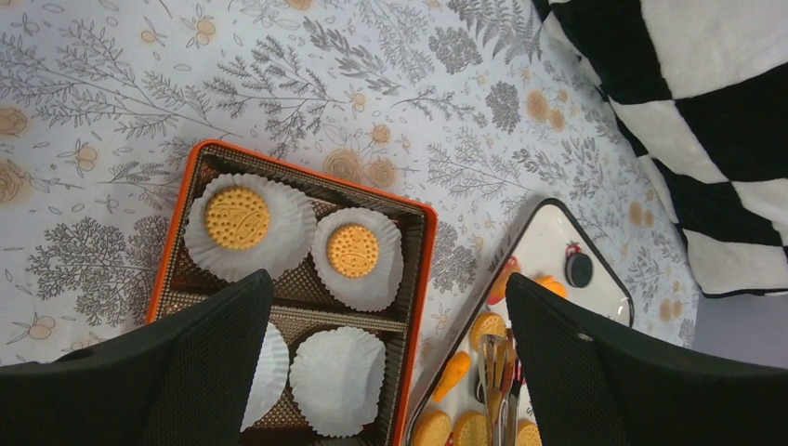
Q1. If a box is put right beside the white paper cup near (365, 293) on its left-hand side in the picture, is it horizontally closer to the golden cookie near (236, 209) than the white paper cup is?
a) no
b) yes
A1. b

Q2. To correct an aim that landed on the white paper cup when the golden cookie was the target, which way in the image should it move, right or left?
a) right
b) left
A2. b

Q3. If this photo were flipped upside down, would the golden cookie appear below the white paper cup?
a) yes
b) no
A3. a

